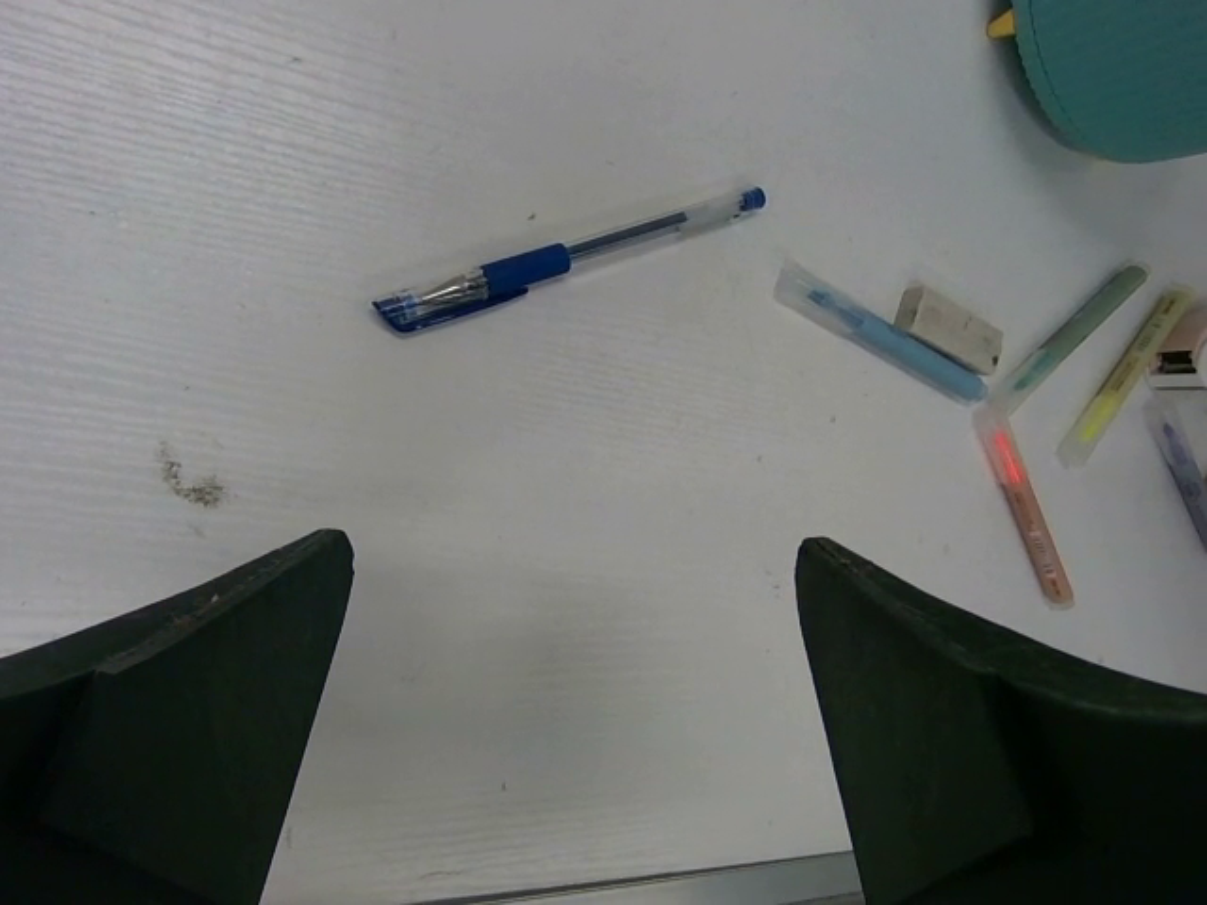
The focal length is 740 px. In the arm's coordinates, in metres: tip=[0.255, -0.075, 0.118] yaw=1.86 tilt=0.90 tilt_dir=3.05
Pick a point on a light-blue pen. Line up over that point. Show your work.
Light-blue pen: pixel (811, 296)
Going straight down, the gripper lands at: (444, 493)
Error right in the picture ≈ 0.144 m
Error up in the picture ≈ 0.073 m
Picture right, in the arm's axes = (cos(yaw), sin(yaw)) = (cos(1.86), sin(1.86)) = (-0.285, 0.958)
Picture up, in the arm's axes = (-sin(yaw), cos(yaw)) = (-0.958, -0.285)
Move = error right × picture right + error up × picture up = 0.144 × (-0.285, 0.958) + 0.073 × (-0.958, -0.285) = (-0.111, 0.117) m
Target = tip + move = (0.255, -0.075) + (-0.111, 0.117) = (0.144, 0.042) m
Length of the move = √((-0.111)² + 0.117²) = 0.161 m
Already lined up (within 0.02 m)? 0.161 ≥ 0.02, so no
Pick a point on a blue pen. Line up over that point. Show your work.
Blue pen: pixel (493, 283)
Going straight down, the gripper lands at: (444, 493)
Error right in the picture ≈ 0.013 m
Error up in the picture ≈ 0.068 m
Picture right, in the arm's axes = (cos(yaw), sin(yaw)) = (cos(1.86), sin(1.86)) = (-0.285, 0.958)
Picture up, in the arm's axes = (-sin(yaw), cos(yaw)) = (-0.958, -0.285)
Move = error right × picture right + error up × picture up = 0.013 × (-0.285, 0.958) + 0.068 × (-0.958, -0.285) = (-0.069, -0.007) m
Target = tip + move = (0.255, -0.075) + (-0.069, -0.007) = (0.186, -0.082) m
Length of the move = √((-0.069)² + (-0.007)²) = 0.069 m
Already lined up (within 0.02 m)? 0.069 ≥ 0.02, so no
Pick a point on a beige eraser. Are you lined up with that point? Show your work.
Beige eraser: pixel (932, 319)
Going straight down, the gripper lands at: (444, 493)
Error right in the picture ≈ 0.202 m
Error up in the picture ≈ 0.067 m
Picture right, in the arm's axes = (cos(yaw), sin(yaw)) = (cos(1.86), sin(1.86)) = (-0.285, 0.958)
Picture up, in the arm's axes = (-sin(yaw), cos(yaw)) = (-0.958, -0.285)
Move = error right × picture right + error up × picture up = 0.202 × (-0.285, 0.958) + 0.067 × (-0.958, -0.285) = (-0.122, 0.174) m
Target = tip + move = (0.255, -0.075) + (-0.122, 0.174) = (0.133, 0.099) m
Length of the move = √((-0.122)² + 0.174²) = 0.213 m
Lined up (within 0.02 m)? 0.213 ≥ 0.02, so no
